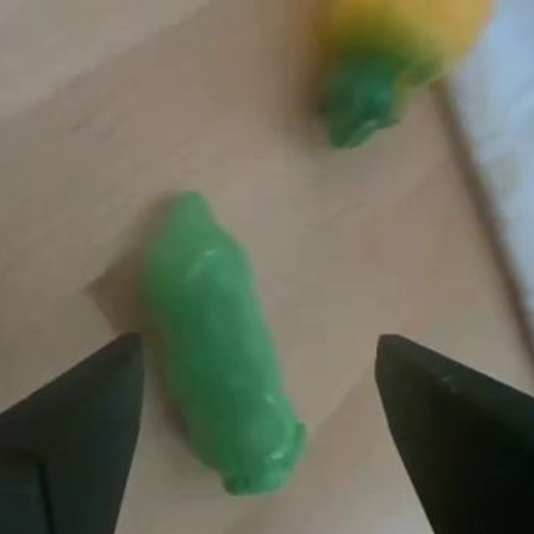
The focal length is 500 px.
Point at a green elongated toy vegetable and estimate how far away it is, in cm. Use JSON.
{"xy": [246, 426], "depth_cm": 13.4}
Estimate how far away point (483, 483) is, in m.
0.068
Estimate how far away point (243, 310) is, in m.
0.131
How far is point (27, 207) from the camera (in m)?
0.126
